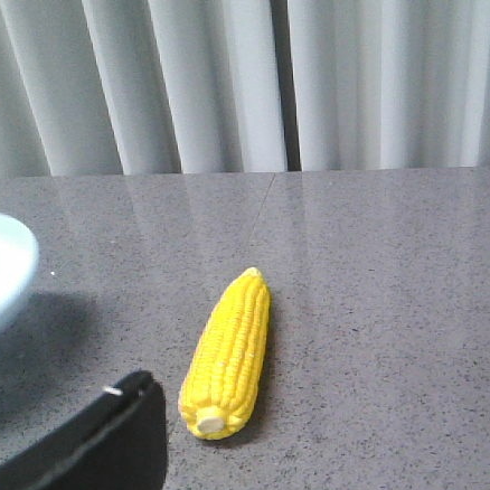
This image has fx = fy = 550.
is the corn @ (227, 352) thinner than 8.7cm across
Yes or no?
Yes.
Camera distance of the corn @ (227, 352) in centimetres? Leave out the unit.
37.4
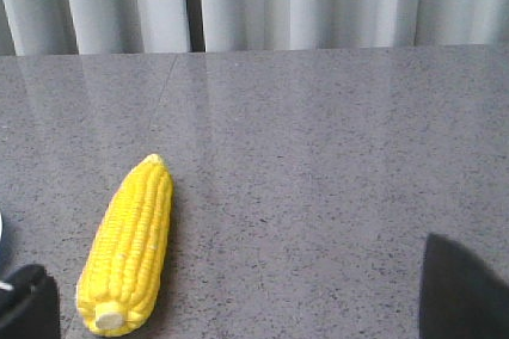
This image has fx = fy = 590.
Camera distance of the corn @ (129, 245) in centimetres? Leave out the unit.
38.1
